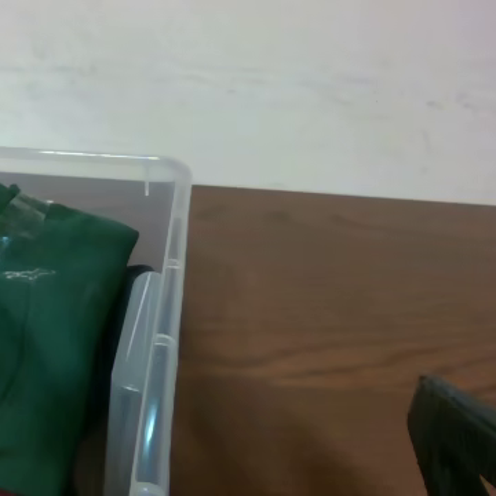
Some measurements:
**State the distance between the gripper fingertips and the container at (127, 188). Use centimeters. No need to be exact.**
approx. 25 cm

